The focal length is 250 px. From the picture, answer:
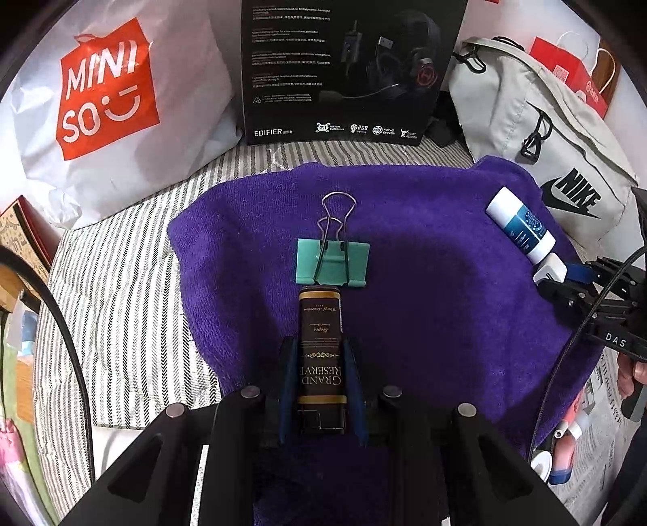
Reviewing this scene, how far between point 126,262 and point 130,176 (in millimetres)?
69

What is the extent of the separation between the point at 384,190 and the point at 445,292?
0.281 feet

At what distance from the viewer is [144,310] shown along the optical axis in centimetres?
13.5

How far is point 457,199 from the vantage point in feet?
0.629

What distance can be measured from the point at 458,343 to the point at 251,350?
122mm

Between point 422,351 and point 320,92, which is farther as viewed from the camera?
point 320,92

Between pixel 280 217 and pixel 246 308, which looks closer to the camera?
pixel 246 308

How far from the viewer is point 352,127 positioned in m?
0.231

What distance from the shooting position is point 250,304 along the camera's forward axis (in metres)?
0.128

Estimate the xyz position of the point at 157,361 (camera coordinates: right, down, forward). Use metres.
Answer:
(-0.097, 0.048, 0.120)

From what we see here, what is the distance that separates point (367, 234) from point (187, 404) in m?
0.159

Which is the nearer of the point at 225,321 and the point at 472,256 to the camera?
the point at 225,321

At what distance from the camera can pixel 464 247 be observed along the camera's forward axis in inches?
6.91

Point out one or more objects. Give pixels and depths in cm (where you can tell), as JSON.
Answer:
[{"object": "purple towel", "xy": [445, 307], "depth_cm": 14.7}, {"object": "grey Nike bag", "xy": [538, 134]}, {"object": "dark brown box", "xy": [321, 356], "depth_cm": 11.6}, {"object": "black headset box", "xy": [347, 68], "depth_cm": 16.7}, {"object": "green binder clip", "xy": [333, 263], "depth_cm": 14.1}, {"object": "striped sheet", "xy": [121, 291], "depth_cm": 13.9}]

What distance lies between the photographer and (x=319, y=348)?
0.388 ft

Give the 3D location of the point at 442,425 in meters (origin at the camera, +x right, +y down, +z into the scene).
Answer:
(0.039, 0.046, 0.062)

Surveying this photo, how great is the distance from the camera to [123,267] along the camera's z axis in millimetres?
148

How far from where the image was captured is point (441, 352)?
0.434 feet
